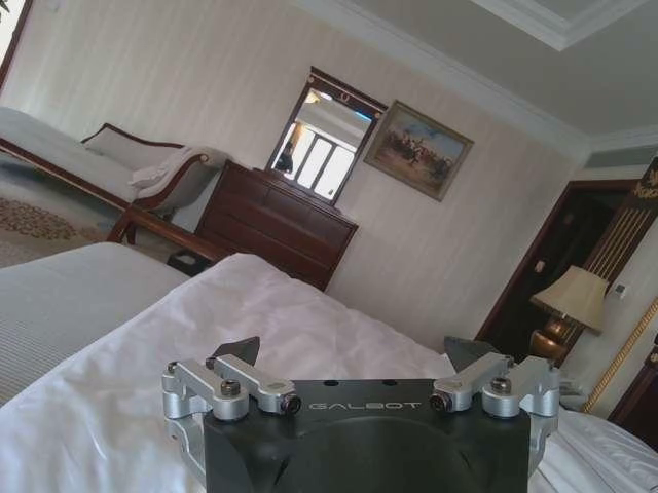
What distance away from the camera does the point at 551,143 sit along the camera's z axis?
3.646 metres

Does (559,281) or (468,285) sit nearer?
(559,281)

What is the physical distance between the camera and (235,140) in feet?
11.827

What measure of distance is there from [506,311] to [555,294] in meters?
1.265

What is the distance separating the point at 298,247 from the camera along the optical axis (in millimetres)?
3316

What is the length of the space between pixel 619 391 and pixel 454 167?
7.122ft

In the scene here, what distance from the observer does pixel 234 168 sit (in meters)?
3.211

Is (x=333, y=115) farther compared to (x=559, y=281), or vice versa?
(x=333, y=115)

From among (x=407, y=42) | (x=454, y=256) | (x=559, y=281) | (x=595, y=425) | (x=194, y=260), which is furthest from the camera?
(x=454, y=256)

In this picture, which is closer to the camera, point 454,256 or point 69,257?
point 69,257

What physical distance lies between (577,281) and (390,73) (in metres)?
2.282

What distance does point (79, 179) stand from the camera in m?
2.880

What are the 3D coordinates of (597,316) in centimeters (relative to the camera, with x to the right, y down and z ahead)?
(160.5, 39.1, 241.2)

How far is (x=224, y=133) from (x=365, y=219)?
1.481 m

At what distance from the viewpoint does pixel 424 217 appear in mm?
3739

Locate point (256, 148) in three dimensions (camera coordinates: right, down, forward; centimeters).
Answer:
(-66.4, -92.8, 361.9)

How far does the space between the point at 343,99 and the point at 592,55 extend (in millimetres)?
1830

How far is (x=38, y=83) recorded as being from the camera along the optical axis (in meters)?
3.506

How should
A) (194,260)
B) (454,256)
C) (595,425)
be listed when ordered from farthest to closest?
1. (454,256)
2. (194,260)
3. (595,425)

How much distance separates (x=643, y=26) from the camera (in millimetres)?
2079

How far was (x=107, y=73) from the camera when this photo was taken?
3501 mm

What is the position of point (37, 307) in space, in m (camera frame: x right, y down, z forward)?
(-0.738, 0.140, 1.009)

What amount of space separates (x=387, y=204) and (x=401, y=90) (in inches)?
39.77
